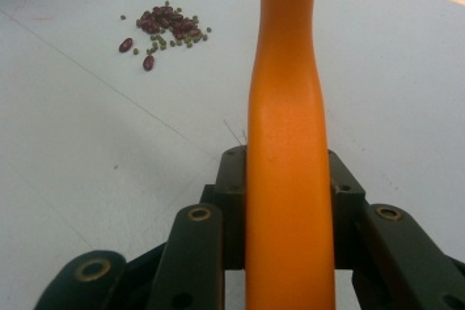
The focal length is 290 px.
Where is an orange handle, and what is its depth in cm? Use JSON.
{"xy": [288, 220], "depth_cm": 7.4}
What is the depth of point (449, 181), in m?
0.19
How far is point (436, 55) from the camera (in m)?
0.26
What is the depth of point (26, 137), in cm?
21.0
